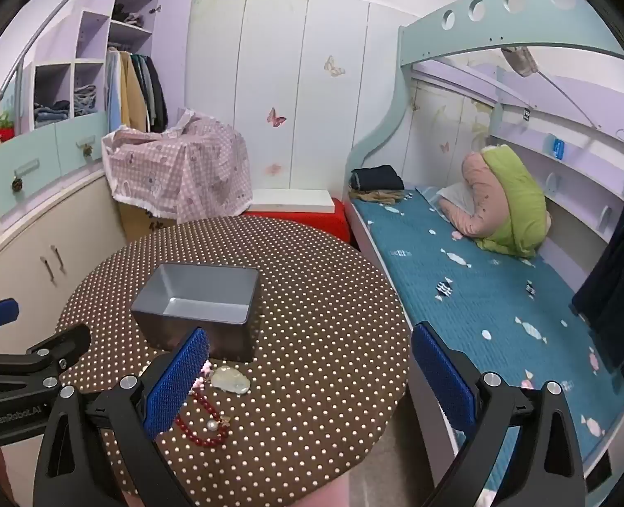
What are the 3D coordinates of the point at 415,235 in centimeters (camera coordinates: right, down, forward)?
(51.8, -9.1, 120.8)

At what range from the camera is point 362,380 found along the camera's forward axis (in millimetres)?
258

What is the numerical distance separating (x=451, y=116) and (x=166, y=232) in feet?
6.280

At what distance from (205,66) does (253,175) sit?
87.1 centimetres

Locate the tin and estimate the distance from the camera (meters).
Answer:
[213,335], 0.243 meters

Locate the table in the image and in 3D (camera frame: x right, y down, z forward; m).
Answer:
(312, 314), at (0.000, 0.084, 0.344)

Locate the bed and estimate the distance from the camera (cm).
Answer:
(476, 294), 84.4 cm

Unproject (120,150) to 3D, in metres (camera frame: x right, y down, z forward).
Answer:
(-0.864, -0.476, 0.846)

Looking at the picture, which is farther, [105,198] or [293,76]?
[293,76]

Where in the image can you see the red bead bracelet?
[201,436]

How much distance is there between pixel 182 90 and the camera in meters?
1.241

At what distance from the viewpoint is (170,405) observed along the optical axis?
6.6 centimetres

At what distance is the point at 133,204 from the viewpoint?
916 millimetres

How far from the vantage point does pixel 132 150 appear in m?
0.839

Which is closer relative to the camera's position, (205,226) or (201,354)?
(201,354)

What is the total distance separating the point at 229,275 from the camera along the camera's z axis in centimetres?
31.5

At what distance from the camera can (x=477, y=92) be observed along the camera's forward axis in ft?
4.318

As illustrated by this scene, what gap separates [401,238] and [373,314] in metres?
0.904

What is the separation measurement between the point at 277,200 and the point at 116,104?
1131 millimetres

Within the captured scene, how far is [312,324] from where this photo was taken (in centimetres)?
32.8

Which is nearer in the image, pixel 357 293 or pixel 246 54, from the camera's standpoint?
pixel 357 293
